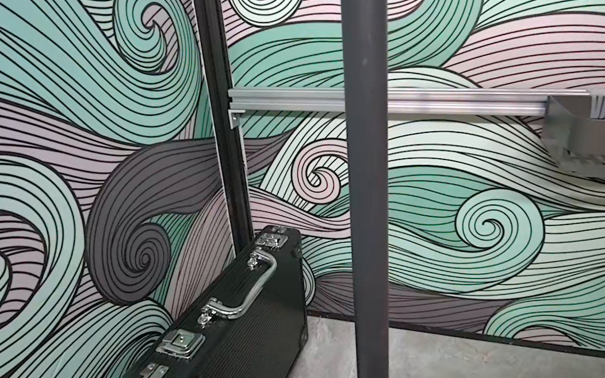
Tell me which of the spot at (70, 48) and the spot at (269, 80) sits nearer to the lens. The spot at (70, 48).
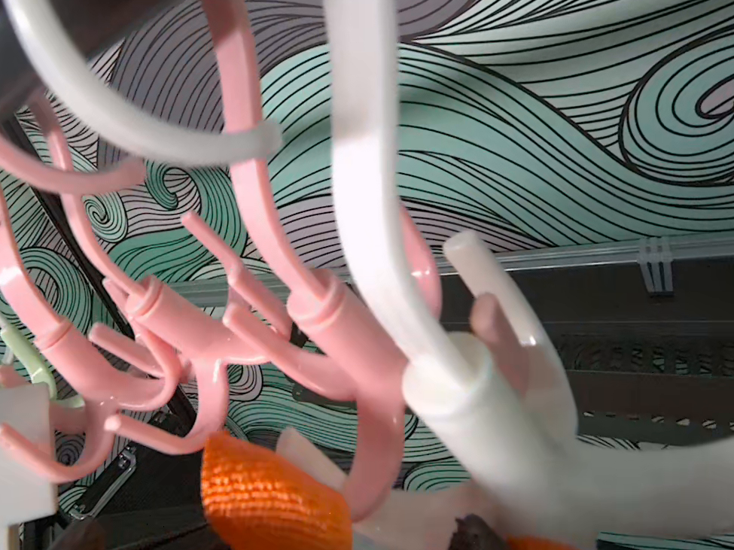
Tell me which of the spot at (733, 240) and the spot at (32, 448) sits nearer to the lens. The spot at (32, 448).
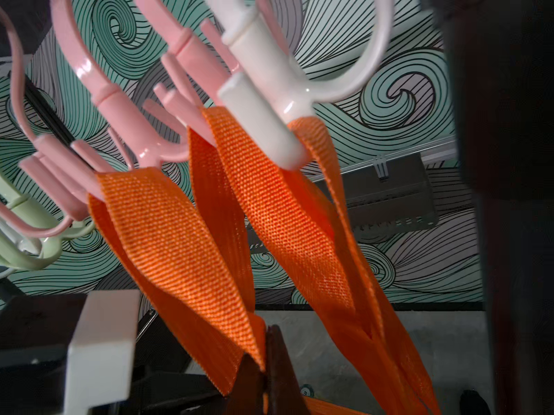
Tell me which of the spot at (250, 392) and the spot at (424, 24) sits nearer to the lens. The spot at (250, 392).
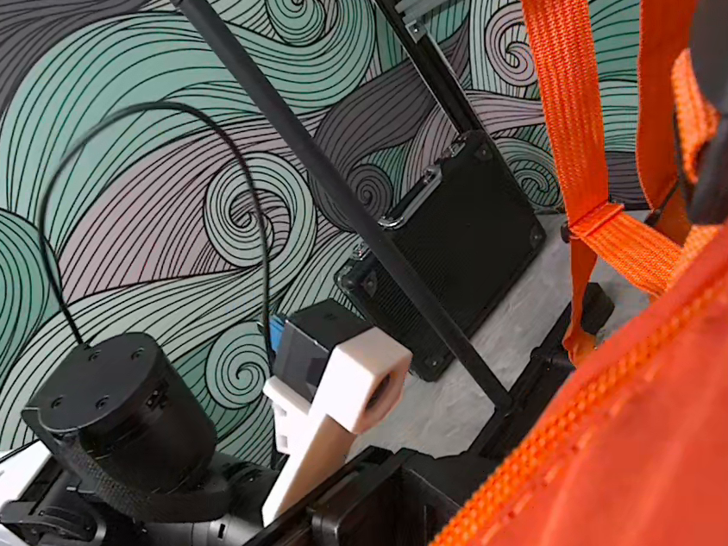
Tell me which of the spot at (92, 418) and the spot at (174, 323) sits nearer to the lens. The spot at (92, 418).
